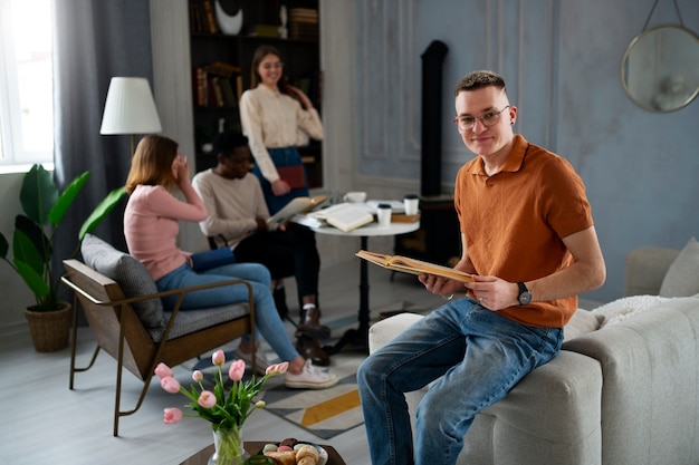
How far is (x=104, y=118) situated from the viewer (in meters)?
4.04

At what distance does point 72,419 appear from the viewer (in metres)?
3.08

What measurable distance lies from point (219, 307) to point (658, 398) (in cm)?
189

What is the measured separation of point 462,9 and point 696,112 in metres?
1.89

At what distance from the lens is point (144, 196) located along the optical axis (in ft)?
10.1

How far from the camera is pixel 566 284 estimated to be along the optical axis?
186 centimetres

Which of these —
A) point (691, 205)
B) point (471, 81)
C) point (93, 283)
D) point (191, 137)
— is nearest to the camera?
point (471, 81)

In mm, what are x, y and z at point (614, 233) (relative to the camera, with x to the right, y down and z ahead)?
(1718, 7, 4531)

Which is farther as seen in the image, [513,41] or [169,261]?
[513,41]

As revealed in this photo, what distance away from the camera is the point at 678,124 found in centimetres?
414

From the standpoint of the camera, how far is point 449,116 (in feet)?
17.8

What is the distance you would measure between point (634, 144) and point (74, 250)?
3512 millimetres

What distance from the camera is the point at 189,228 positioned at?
198 inches

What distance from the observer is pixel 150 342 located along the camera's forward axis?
2949 mm

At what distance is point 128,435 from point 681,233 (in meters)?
3.30

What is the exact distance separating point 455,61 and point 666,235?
2.01 metres

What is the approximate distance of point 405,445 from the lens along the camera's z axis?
6.74 feet

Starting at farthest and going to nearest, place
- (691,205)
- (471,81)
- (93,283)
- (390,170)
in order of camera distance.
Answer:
(390,170)
(691,205)
(93,283)
(471,81)

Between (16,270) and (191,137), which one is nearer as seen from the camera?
(16,270)

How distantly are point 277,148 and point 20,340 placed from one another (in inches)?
76.7

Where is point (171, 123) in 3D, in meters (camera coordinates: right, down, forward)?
(-1.23, -0.75, 4.82)

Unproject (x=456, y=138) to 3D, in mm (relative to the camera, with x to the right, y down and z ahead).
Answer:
(820, -721, 5375)

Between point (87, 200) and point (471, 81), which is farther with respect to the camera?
point (87, 200)
